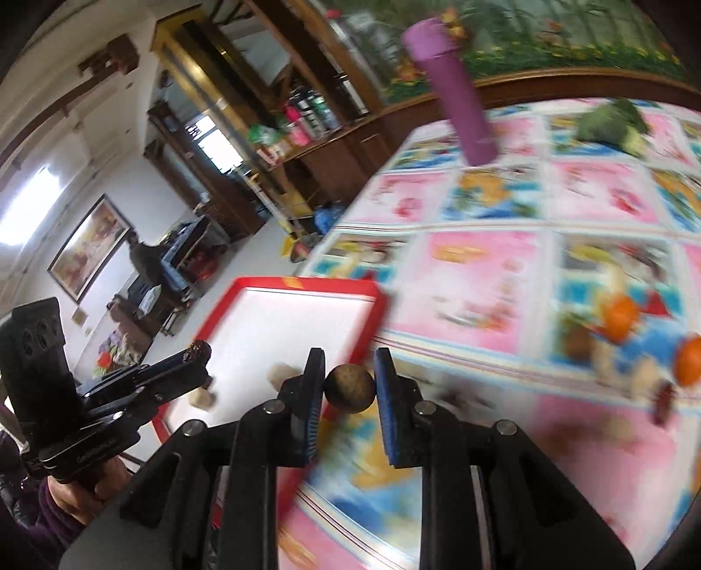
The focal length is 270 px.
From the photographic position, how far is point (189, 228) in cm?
327.8

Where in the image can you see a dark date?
(663, 403)

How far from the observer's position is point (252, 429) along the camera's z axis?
2.65 inches

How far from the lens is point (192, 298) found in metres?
3.388

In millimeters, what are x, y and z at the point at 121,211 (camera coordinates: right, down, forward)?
(-3997, -1371, 3376)

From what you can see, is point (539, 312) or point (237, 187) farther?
point (237, 187)

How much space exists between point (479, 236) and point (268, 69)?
5095 mm

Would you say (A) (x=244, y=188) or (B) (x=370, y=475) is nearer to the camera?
(B) (x=370, y=475)

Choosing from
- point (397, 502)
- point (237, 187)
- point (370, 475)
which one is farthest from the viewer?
point (237, 187)

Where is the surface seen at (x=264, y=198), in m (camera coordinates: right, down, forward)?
(-0.734, -0.810, 2.230)

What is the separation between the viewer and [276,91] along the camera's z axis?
1.736 metres

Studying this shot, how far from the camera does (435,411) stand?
7.6 cm

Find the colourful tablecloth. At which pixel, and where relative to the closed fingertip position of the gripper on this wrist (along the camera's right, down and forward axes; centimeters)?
(482,272), offset (11.8, -5.2, 8.9)

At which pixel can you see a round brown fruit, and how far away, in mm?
(349, 387), 110 mm

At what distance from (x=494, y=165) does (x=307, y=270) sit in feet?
1.005

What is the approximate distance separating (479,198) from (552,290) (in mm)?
163

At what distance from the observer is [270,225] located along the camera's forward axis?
3.483 m

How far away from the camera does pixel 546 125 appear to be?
286 mm

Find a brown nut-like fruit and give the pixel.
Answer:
(578, 342)

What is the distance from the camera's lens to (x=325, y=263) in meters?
0.357

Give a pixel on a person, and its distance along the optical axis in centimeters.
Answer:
(145,259), 278.7 centimeters

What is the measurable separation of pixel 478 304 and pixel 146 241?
524.4 cm
